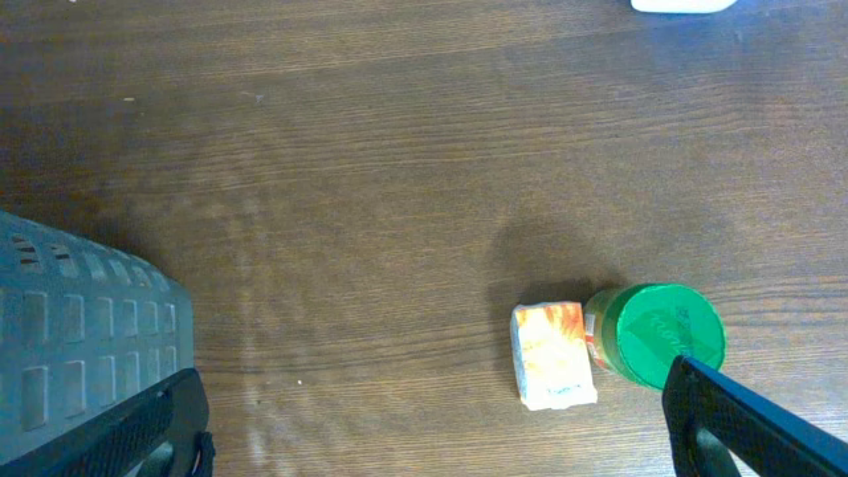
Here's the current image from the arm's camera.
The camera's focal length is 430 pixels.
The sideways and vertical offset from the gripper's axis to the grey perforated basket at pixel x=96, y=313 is 18.5 cm to the left and 7.1 cm down.
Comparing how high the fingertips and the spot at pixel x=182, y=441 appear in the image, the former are higher.
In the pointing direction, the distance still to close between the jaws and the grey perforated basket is 12.6 cm.
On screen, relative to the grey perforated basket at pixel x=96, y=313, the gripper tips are lower.
